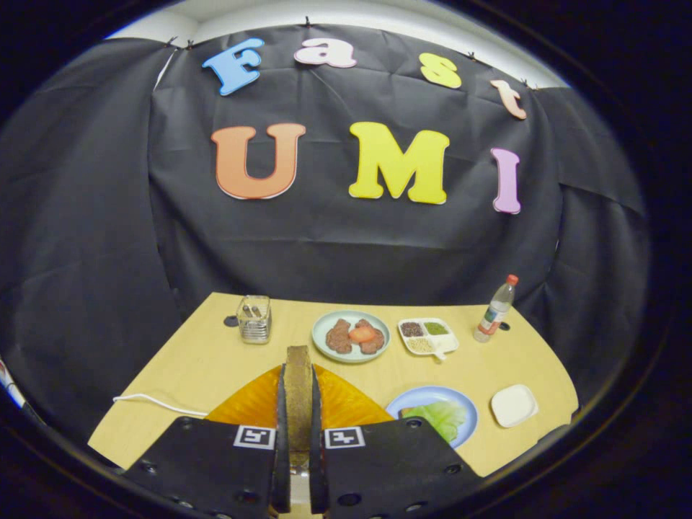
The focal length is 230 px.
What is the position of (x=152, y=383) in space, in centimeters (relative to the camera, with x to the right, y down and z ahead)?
(-38.4, 29.9, 27.9)

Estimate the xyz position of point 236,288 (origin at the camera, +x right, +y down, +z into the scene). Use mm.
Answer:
(-407, 125, 792)

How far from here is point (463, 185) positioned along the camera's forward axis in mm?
752

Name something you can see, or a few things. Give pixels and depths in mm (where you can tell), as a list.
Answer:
- small silvery toaster [254,318]: 468 mm
- blue tray [417,398]: 365 mm
- pale plate [319,333]: 563 mm
- bottle [495,308]: 524 mm
- wooden table [186,367]: 361 mm
- white cable [157,401]

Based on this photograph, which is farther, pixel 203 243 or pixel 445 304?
pixel 445 304

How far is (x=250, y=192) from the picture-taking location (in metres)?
0.687

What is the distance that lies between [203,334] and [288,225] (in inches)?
18.49

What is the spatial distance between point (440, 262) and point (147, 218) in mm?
1088

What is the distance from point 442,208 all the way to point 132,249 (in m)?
1.086

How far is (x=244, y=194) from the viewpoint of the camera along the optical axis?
68.6 centimetres

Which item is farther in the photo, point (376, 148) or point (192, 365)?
point (376, 148)

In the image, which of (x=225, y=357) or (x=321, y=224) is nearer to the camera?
(x=225, y=357)

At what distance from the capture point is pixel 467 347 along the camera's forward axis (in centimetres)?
54.1

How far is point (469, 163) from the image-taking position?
0.719 metres

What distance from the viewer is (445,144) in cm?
69.0

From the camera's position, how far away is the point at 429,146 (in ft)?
2.274

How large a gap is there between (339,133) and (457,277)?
2.484 ft

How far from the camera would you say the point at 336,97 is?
60.3 cm
